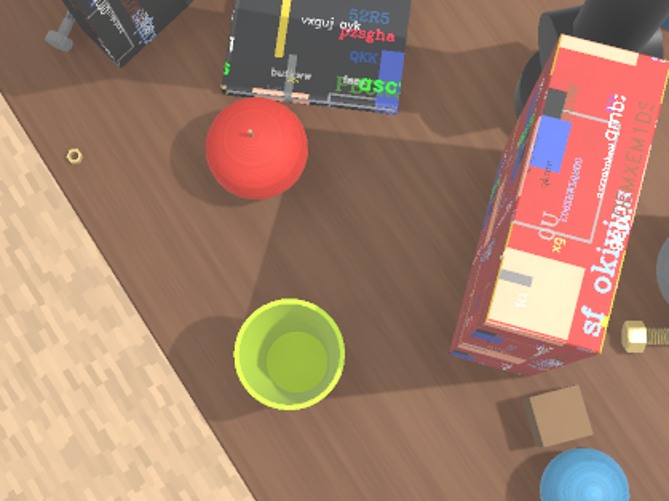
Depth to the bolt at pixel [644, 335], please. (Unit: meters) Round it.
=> 0.71m.
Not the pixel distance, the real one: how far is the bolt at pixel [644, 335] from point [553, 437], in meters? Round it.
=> 0.10m.
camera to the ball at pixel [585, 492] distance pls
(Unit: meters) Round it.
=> 0.66m.
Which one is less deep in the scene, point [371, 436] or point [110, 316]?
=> Point [371, 436].
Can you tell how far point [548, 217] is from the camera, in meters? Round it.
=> 0.51m.
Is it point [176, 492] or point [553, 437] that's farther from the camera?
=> Point [176, 492].
